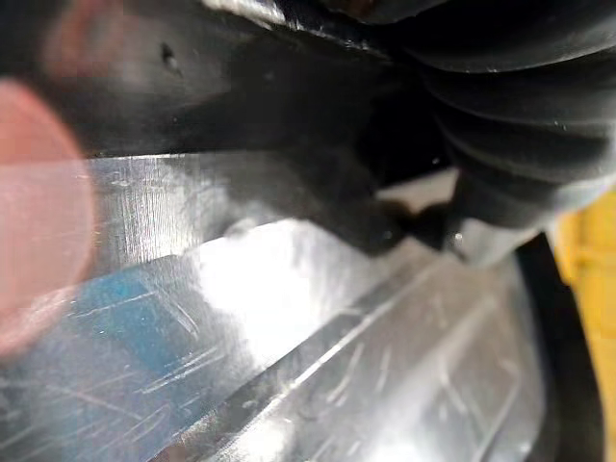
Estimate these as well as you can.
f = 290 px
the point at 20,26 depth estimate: 37 millimetres
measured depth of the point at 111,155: 66 millimetres
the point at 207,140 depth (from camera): 74 millimetres
